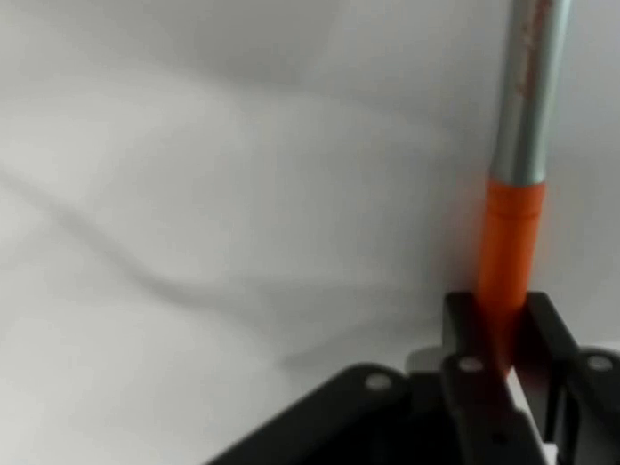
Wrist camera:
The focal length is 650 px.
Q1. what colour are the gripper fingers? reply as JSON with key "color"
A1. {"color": "black"}

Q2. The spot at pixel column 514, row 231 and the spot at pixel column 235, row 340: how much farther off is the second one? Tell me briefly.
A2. Just about 30 millimeters.

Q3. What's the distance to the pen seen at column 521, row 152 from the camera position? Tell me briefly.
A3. It's about 138 millimeters away.

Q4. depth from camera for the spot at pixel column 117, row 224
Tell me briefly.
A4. 154 millimeters.

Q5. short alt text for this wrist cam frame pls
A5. Gripper holding a slim object over a white surface

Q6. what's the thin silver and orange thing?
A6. looks like a pen

